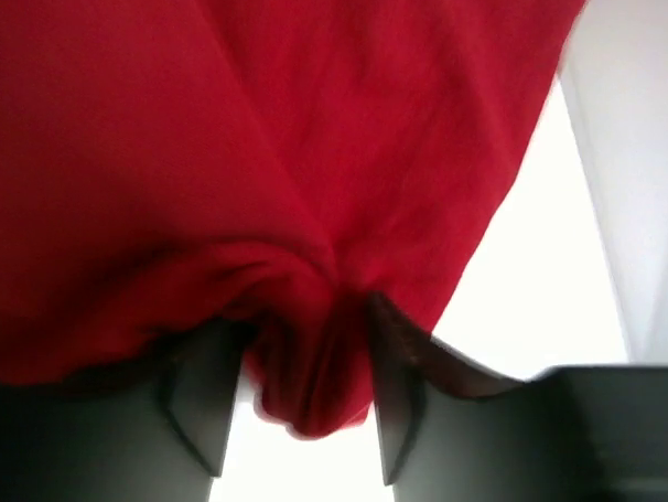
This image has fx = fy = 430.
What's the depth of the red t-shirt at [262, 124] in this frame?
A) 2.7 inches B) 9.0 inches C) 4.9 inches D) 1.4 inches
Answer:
C
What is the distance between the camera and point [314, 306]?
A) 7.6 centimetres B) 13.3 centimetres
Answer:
B
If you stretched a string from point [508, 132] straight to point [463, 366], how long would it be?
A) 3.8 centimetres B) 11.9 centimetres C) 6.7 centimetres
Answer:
B
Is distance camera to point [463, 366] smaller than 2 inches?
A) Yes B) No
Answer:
B
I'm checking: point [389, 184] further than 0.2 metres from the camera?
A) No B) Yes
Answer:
A
